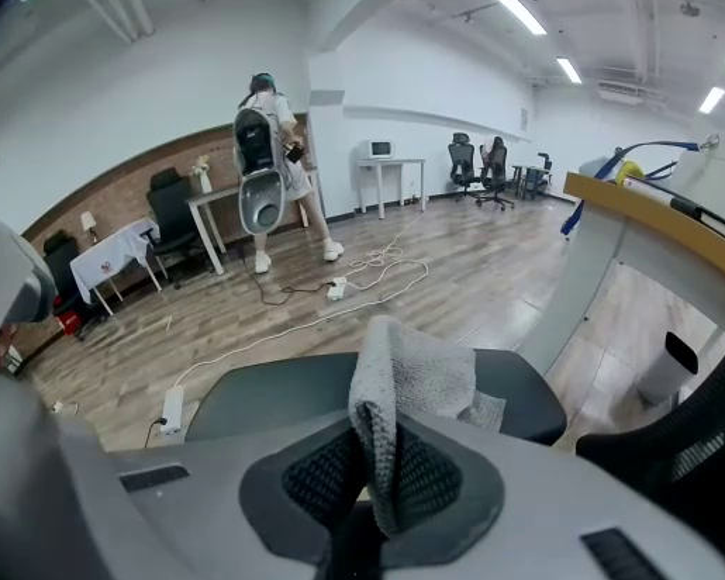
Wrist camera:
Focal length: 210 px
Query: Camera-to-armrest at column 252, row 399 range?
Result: ~0.12 meters
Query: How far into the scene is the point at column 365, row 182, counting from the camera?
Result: ~2.87 meters
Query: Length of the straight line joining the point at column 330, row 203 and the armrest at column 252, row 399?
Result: ~2.88 meters
